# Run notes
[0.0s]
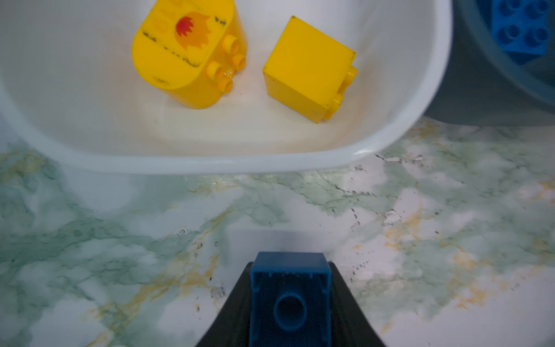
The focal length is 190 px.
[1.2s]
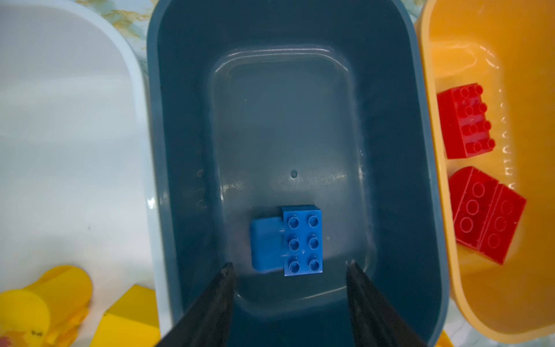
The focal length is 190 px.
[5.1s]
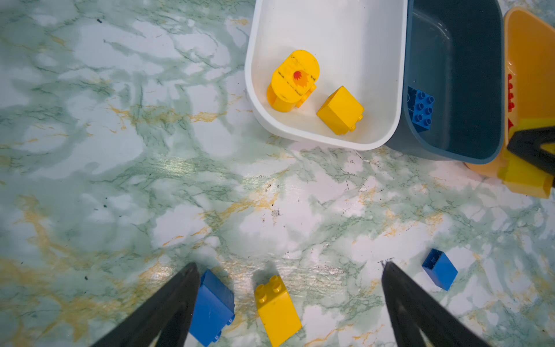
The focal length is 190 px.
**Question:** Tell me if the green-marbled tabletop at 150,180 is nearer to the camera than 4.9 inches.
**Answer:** Nope

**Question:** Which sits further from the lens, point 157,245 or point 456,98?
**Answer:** Point 456,98

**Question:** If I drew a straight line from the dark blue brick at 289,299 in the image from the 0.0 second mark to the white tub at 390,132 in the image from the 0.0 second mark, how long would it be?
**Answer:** 2.7 inches

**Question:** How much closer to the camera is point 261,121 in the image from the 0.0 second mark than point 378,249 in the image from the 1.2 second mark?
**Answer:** 2.0 inches

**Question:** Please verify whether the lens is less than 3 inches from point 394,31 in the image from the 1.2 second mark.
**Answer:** Nope

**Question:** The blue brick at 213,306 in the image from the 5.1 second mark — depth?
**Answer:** 6.7 inches

